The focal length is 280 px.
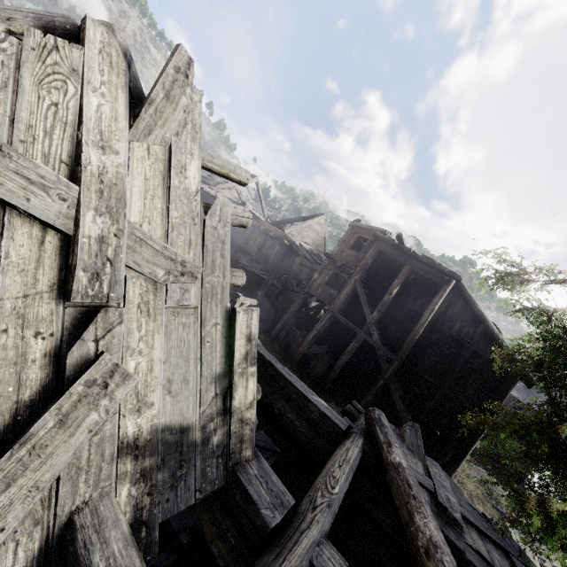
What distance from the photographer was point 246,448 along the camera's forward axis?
11.1 feet

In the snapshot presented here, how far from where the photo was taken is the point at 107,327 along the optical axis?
2.32 m

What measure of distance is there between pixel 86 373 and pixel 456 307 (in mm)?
18878

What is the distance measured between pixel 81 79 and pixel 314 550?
499 cm

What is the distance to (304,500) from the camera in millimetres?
3562

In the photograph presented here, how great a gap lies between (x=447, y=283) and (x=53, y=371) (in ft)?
55.6

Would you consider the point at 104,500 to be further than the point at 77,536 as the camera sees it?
Yes

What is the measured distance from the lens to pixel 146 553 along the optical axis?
248 cm

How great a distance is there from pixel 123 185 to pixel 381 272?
18436mm

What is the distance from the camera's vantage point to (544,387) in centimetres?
941

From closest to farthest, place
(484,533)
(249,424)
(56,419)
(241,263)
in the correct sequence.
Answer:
(56,419) → (249,424) → (484,533) → (241,263)

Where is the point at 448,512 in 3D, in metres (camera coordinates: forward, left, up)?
(4.70, -2.74, -3.80)

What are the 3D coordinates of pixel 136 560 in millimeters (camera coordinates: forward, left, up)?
(2051, 1061, -2003)

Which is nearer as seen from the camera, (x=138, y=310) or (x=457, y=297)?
(x=138, y=310)

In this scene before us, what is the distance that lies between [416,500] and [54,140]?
587 centimetres

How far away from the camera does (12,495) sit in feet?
5.98

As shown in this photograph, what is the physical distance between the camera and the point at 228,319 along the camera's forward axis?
3.37 metres

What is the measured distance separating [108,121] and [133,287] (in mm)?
1495

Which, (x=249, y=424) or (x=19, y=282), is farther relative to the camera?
(x=249, y=424)

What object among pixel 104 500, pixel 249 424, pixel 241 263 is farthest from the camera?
pixel 241 263

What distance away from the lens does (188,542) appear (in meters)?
5.07

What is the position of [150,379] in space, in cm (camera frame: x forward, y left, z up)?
(264, 124, -89)

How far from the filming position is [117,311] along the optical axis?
7.80 ft
